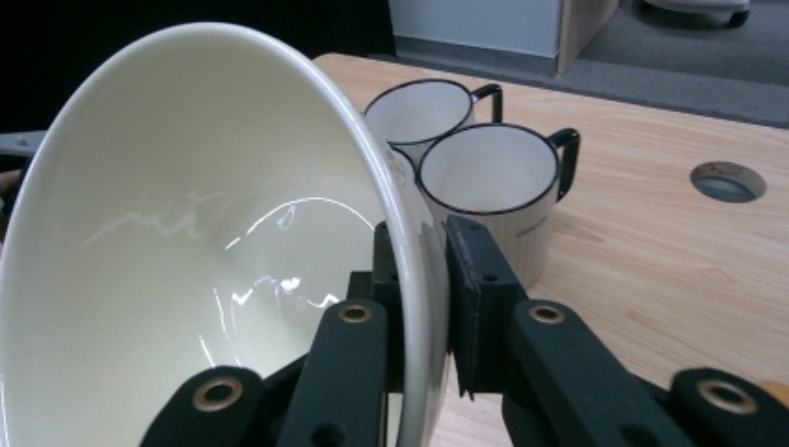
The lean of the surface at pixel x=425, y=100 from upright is 27°.
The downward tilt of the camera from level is 47°.
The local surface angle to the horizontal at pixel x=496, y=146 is 63°.
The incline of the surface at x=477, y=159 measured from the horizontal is 64°.
